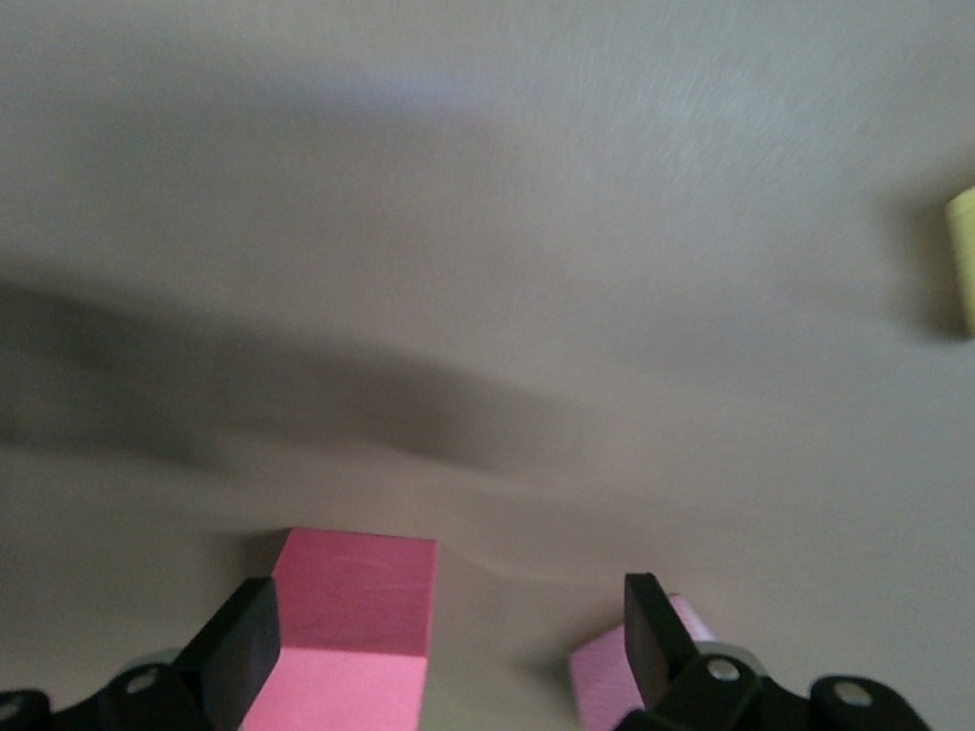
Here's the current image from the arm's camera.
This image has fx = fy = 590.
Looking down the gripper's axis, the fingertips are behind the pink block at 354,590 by 44 mm.
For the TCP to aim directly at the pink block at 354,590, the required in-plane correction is 38 mm to the left and 25 mm down.
